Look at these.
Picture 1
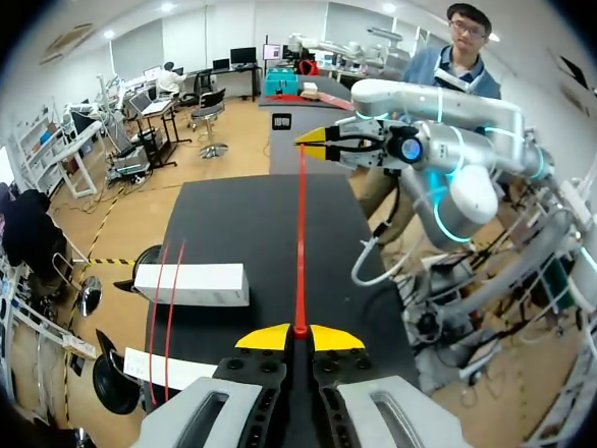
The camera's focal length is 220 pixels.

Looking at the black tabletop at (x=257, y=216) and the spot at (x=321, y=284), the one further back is the black tabletop at (x=257, y=216).
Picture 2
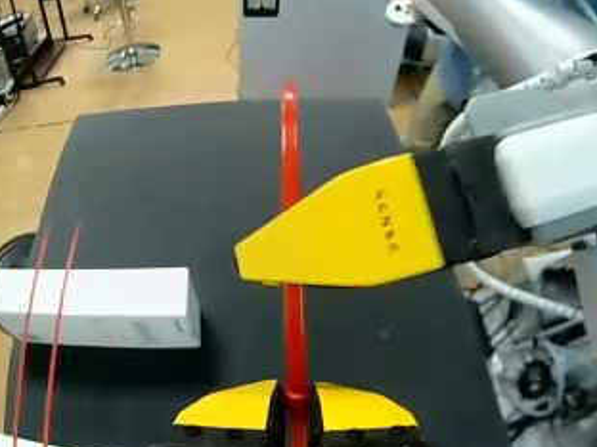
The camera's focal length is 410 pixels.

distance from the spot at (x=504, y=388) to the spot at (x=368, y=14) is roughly 1596 millimeters
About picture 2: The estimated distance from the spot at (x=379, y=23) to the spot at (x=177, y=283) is 1643 millimeters.
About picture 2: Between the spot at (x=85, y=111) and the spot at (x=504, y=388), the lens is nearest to the spot at (x=504, y=388).
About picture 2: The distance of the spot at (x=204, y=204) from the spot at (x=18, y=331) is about 362 millimeters.
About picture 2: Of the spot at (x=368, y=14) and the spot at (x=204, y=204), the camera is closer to the spot at (x=204, y=204).
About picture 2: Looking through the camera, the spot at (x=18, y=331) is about 440 millimeters away.
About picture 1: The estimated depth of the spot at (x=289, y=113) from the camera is 1575 millimeters.
